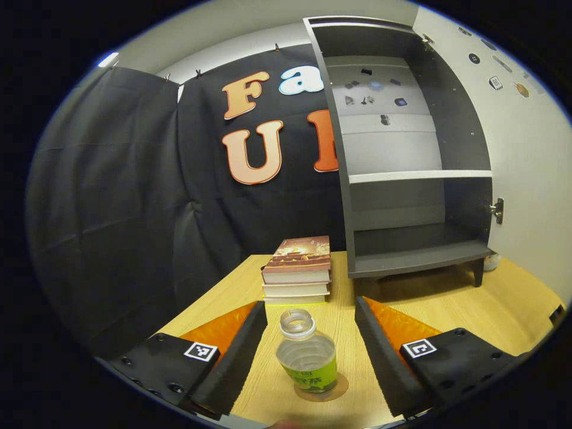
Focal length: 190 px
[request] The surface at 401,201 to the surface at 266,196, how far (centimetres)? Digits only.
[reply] 57.5
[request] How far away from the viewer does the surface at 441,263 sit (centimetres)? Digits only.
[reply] 28.0
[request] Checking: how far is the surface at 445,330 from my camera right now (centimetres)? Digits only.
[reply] 20.2
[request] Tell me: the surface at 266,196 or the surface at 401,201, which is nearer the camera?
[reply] surface at 401,201
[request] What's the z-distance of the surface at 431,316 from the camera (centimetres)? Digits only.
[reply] 26.1
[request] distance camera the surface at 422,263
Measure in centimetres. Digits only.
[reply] 29.3
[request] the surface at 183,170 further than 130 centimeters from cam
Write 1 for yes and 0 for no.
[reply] 0
